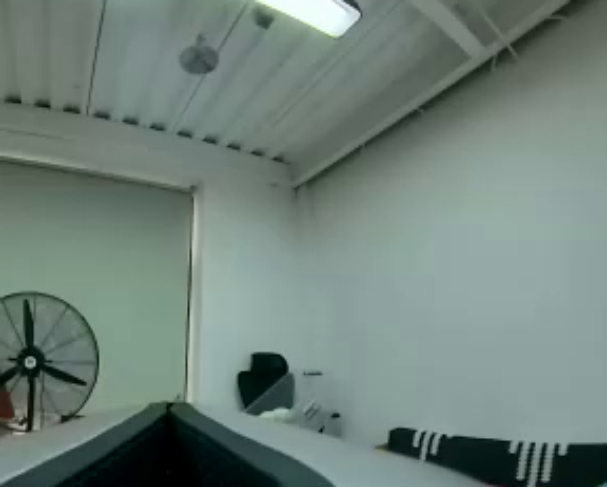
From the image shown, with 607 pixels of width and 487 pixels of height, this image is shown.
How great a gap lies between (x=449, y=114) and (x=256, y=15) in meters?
1.397

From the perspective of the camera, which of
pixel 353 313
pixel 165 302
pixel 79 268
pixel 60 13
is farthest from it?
pixel 353 313

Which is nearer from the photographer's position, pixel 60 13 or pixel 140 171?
pixel 60 13

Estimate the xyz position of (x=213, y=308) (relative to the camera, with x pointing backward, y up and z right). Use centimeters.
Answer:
(-237.0, -50.8, -66.2)

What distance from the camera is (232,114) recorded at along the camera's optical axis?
2.394 meters

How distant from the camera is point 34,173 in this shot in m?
1.872

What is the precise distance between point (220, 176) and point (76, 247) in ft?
4.587

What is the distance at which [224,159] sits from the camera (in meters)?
2.735

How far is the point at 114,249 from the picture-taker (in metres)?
2.154

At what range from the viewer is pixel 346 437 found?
92.45 inches

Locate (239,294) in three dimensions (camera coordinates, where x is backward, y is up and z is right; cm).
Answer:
(-254.9, -41.0, -49.9)

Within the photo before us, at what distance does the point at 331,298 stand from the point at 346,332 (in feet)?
1.038

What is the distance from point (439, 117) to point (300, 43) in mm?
1062

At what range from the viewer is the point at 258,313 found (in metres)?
2.610

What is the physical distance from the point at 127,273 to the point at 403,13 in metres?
2.548

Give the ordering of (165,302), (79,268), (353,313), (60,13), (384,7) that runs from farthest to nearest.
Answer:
(353,313) → (165,302) → (79,268) → (384,7) → (60,13)

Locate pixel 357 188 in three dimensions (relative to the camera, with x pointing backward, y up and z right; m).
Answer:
(-2.765, 0.444, 0.448)

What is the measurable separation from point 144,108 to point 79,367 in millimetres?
1918

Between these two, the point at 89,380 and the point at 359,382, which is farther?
the point at 359,382

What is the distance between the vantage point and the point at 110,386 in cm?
183.2

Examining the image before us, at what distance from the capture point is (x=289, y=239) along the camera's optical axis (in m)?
3.049

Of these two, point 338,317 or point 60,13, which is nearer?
point 60,13

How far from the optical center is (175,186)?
2.664 meters
